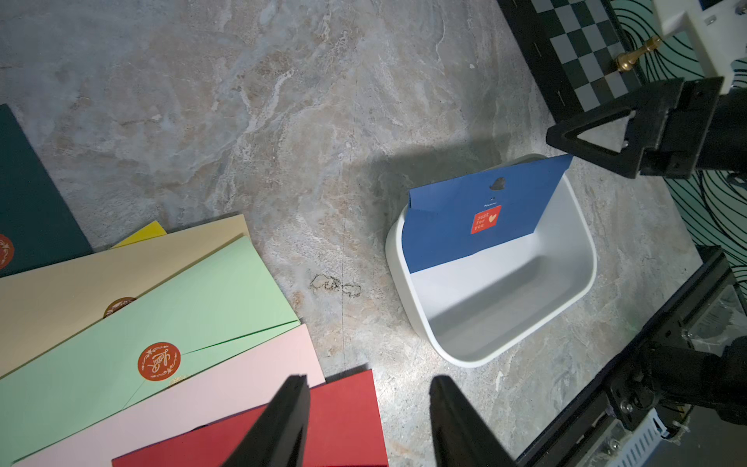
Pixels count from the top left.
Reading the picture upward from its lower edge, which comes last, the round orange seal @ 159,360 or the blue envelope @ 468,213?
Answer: The blue envelope.
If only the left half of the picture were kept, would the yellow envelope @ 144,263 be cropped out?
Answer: No.
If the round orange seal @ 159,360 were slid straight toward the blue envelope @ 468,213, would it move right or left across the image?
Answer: Right.
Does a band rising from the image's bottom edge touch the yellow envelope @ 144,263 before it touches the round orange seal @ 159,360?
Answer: No.
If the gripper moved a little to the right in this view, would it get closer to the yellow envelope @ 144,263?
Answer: No.
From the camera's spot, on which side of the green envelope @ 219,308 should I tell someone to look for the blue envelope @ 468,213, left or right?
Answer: Right.
